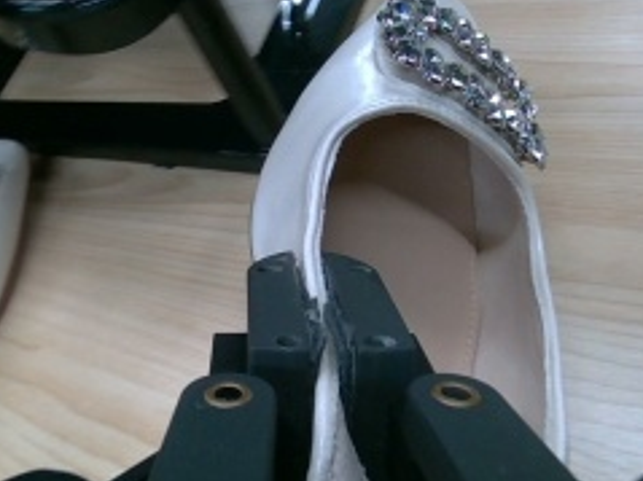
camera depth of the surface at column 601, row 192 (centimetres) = 20.5
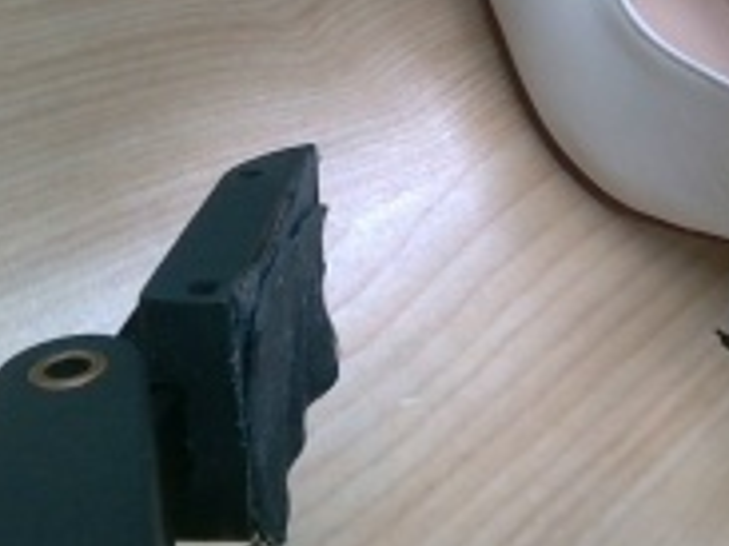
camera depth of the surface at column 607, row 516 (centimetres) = 17.2
